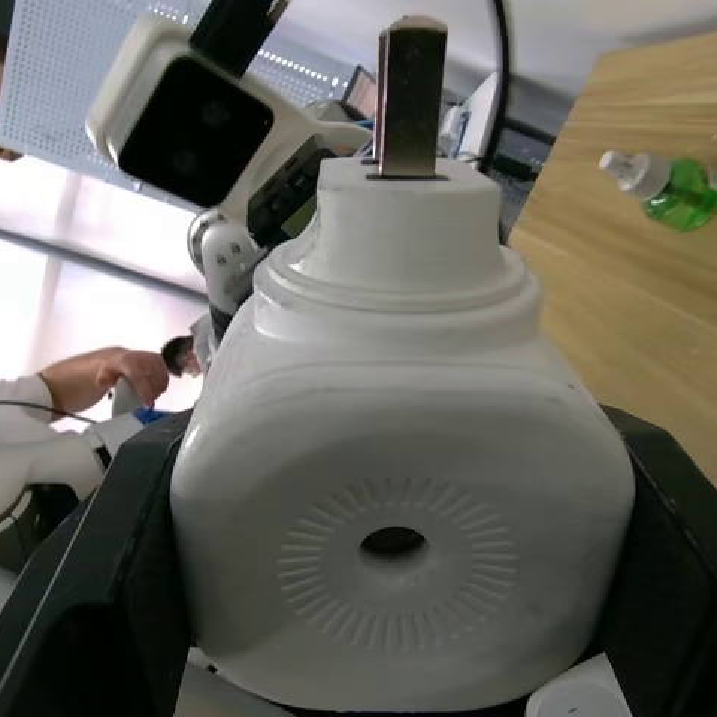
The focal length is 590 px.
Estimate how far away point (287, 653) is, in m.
0.08
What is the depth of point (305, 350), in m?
0.07
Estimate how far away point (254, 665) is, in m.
0.08
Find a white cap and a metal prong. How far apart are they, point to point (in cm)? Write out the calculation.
White cap: pixel (643, 175), depth ≈ 39.8 cm
Metal prong: pixel (413, 44), depth ≈ 6.6 cm
Gap across the image ≈ 22.6 cm
Depth gap = 39.8 - 6.6 = 33.2 cm
Total distance = √(gap across the image² + depth gap²) = √(22.6² + 33.2²) = 40.2 cm
